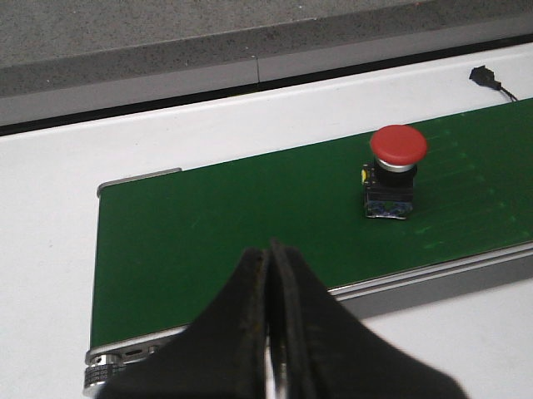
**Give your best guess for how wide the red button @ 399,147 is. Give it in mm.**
Looks like 38mm.

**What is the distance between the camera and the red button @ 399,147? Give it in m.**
It's roughly 0.288m from the lens.

